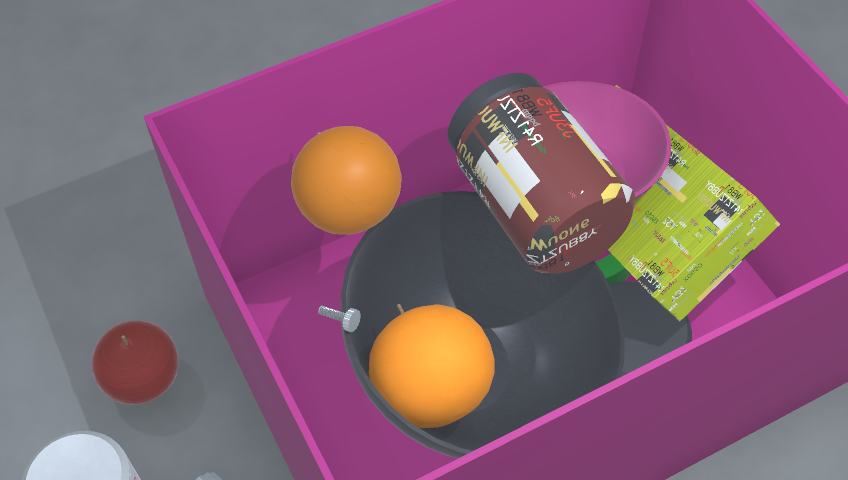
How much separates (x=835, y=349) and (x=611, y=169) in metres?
0.210

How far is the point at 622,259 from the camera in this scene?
785 millimetres

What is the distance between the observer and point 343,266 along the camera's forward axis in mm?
905

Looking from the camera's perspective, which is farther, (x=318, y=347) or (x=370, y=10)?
(x=370, y=10)

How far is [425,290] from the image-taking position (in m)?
0.812

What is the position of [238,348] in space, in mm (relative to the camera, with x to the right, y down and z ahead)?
(-129, 76, 785)

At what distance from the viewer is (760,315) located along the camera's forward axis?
62.8 cm

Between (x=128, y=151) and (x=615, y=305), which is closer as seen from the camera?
(x=615, y=305)

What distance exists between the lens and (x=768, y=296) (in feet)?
2.902

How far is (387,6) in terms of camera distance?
107.0 cm

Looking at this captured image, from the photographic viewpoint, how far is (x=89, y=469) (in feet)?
2.251

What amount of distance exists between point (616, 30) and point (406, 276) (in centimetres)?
26.5

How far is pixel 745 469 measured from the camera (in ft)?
2.653

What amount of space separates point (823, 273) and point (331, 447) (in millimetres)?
377

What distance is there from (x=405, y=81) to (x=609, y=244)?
0.195 metres

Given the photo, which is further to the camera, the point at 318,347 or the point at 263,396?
the point at 318,347

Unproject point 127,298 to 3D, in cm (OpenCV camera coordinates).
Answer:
(-23.6, 4.7, 89.5)

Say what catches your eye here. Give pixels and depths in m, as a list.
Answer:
- bowl [494,285]: 0.821 m
- jar [539,173]: 0.684 m
